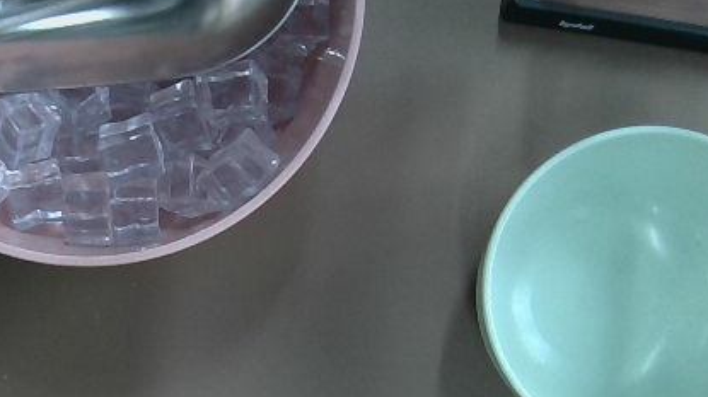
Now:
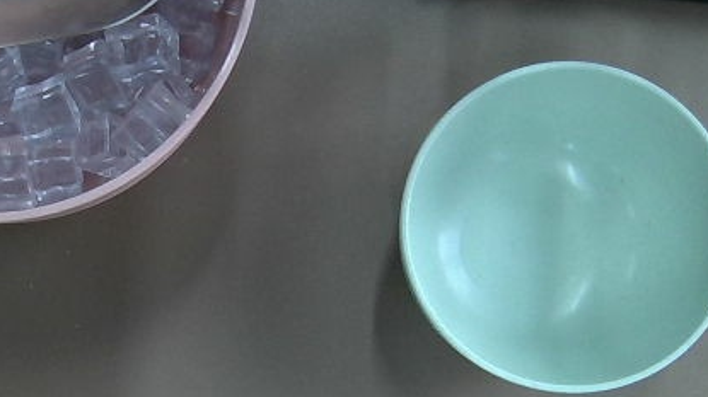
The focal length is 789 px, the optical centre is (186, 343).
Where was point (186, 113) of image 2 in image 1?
[272, 159]
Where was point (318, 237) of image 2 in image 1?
[387, 283]
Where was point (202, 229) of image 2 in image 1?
[271, 268]
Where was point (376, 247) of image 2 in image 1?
[446, 296]
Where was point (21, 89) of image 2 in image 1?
[105, 126]
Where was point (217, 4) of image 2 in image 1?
[306, 49]
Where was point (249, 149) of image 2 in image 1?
[323, 190]
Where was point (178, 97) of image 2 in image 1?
[263, 141]
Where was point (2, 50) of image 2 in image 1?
[92, 88]
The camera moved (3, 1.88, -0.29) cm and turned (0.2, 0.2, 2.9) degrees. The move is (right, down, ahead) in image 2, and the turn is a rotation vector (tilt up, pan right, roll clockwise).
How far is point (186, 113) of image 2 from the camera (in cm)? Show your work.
In image 1: (272, 159)
Lens distortion: small
Without the rotation = (272, 159) rotated by (-0.2, -0.2, -2.9) degrees = (260, 158)
Shift in x = 260 − 186 = 74 px
Pixels from centre = 260 − 186 = 74 px
Depth = (focal length × move right − pixels from centre × move ahead) / shift = (789 × 3 − 74 × (-0.29)) / 74 = (2367 − (-21.46)) / 74 = 2388.46 / 74 = 32.3 cm
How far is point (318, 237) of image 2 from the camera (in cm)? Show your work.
In image 1: (387, 283)
Lens distortion: small
Without the rotation = (387, 283) rotated by (-0.2, -0.2, -2.9) degrees = (381, 276)
Shift in x = 381 − 318 = 63 px
Pixels from centre = 381 − 186 = 195 px
Depth = (focal length × move right − pixels from centre × move ahead) / shift = (789 × 3 − 195 × (-0.29)) / 63 = (2367 − (-56.55)) / 63 = 2423.55 / 63 = 38.5 cm
